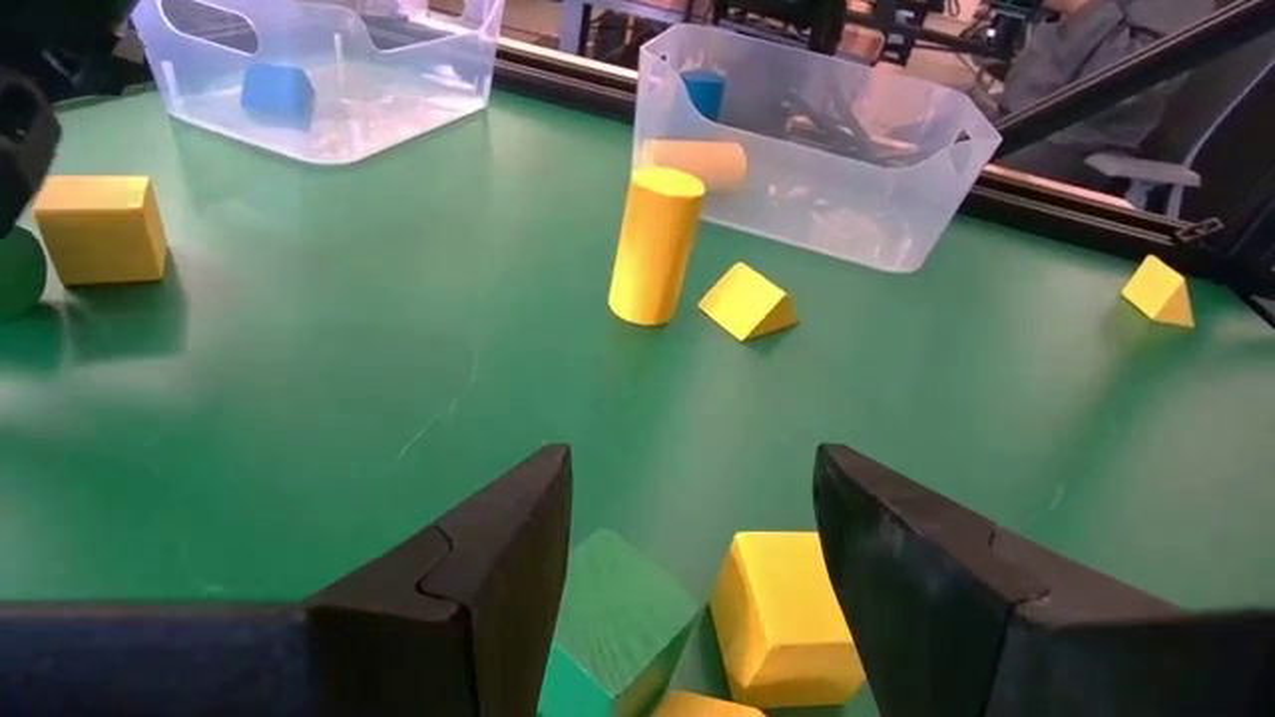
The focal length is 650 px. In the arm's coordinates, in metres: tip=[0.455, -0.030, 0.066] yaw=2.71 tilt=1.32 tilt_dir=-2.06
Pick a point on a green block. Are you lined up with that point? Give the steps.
Green block: pixel (628, 628)
Going straight down, the gripper lands at: (654, 621)
Gap right in the picture ≈ -0.005 m
Gap up in the picture ≈ -0.001 m
Picture right, in the arm's axes = (cos(yaw), sin(yaw)) = (cos(2.71), sin(2.71)) = (-0.908, 0.418)
Picture up, in the arm's axes = (-sin(yaw), cos(yaw)) = (-0.418, -0.908)
Move = gap right * picture right + gap up * picture up = -0.005 * (-0.908, 0.418) + (-0.001) * (-0.418, -0.908) = (0.005, -0.001) m
New position = tip + move = (0.455, -0.030) + (0.005, -0.001) = (0.460, -0.031) m
Length of the move = sqrt(0.005^2 + (-0.001)^2) = 0.005 m
Lined up (within 0.02 m)? 0.005 < 0.02, so yes
